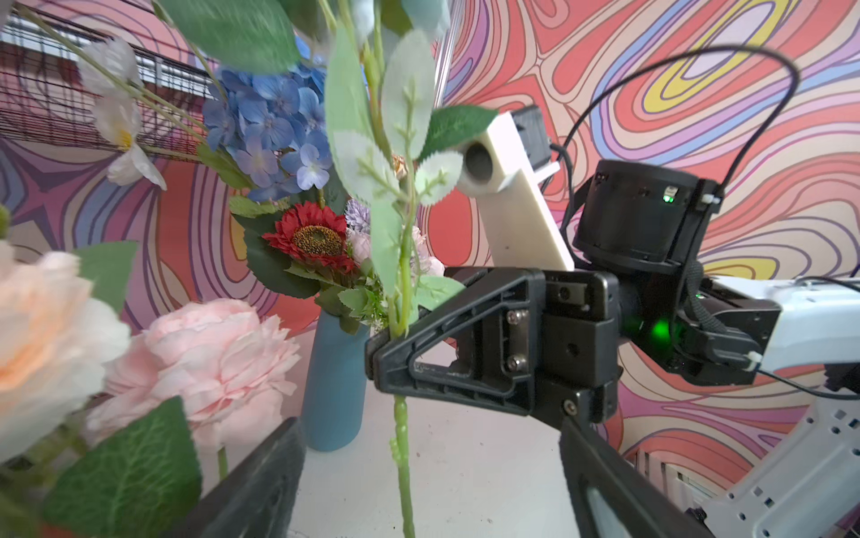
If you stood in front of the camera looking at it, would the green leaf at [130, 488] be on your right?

yes

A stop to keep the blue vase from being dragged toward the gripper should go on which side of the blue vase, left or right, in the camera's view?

right

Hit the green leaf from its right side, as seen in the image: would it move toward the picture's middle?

no

